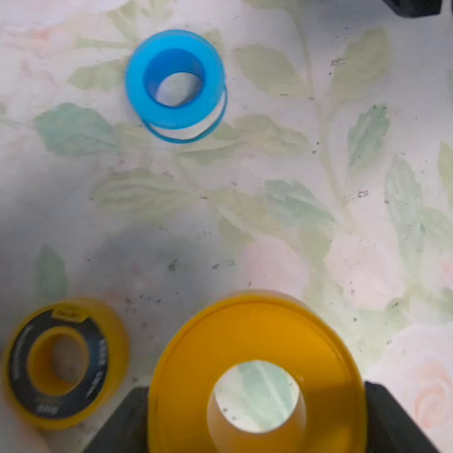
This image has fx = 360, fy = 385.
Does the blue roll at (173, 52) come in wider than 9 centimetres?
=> no
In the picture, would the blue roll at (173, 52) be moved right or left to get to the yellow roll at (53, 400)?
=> left
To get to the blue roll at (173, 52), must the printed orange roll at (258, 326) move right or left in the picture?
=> left
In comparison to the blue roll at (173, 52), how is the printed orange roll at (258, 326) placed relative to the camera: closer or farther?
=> closer
